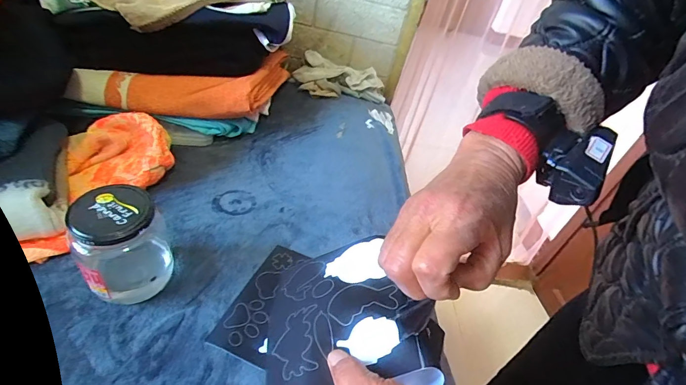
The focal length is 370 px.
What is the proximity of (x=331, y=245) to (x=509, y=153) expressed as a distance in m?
0.28

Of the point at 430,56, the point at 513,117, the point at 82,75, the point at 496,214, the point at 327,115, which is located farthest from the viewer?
the point at 430,56

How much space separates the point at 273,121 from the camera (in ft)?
2.43

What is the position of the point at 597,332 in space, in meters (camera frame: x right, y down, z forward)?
(0.242, 0.134, 0.357)

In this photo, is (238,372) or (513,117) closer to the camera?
(513,117)

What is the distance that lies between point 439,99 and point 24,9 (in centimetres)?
94.6

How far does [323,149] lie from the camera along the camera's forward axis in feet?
2.20

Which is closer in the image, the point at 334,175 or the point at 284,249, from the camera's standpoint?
the point at 284,249

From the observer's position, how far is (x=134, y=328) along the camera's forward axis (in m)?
0.39

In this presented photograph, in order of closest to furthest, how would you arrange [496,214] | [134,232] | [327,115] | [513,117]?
[496,214]
[513,117]
[134,232]
[327,115]

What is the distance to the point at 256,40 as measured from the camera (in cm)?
64.4

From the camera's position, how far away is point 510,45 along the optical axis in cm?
95.8

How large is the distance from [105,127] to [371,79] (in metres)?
0.56

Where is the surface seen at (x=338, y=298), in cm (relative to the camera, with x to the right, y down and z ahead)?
(-0.3, 8.7, 30.5)

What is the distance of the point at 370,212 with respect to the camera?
568 mm

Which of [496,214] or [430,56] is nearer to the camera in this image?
[496,214]

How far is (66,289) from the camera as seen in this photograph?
40.5 centimetres

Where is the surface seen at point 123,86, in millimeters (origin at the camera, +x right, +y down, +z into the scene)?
(-360, -175, 615)

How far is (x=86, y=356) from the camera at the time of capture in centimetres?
35.7

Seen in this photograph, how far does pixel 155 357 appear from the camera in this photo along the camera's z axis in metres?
0.37

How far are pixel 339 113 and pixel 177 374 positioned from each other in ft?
1.89

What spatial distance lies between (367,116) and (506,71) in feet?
1.78

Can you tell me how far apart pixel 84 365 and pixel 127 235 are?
13.3 centimetres
